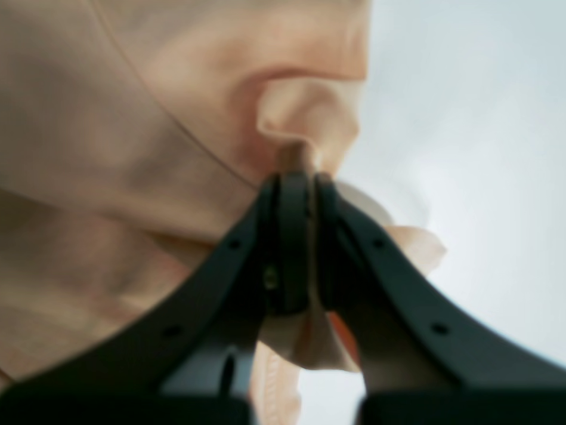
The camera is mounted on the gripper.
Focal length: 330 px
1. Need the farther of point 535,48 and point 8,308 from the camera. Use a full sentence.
Out of point 535,48 and point 8,308, the one further from the camera is point 535,48.
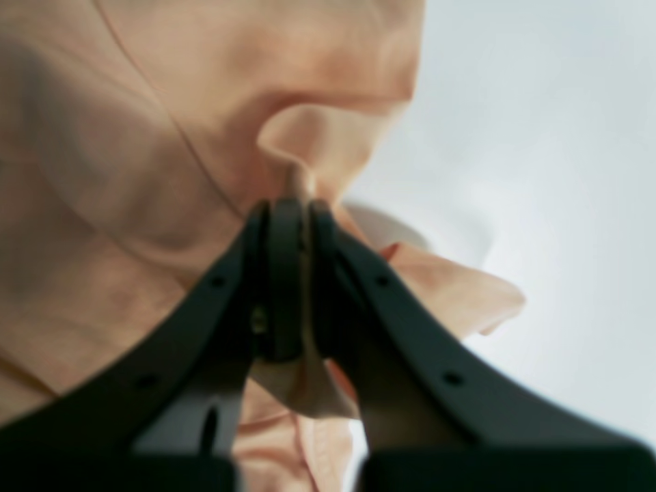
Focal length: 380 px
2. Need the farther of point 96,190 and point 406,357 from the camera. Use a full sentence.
Out of point 96,190 and point 406,357, the one further from the camera is point 96,190.
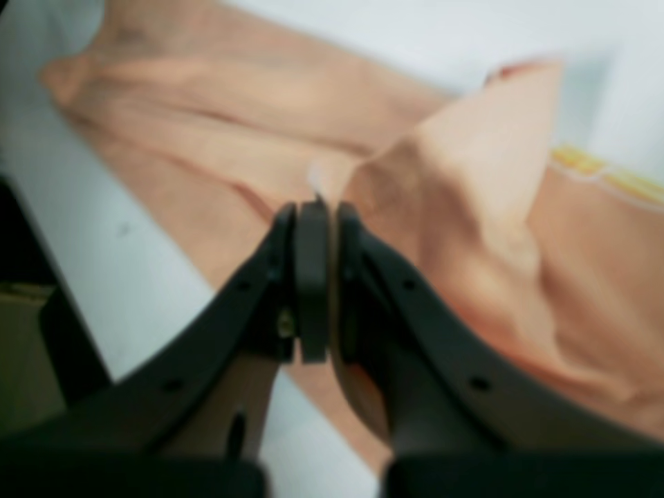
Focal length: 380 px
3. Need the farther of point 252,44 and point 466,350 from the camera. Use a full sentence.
Out of point 252,44 and point 466,350, the one further from the camera is point 252,44.
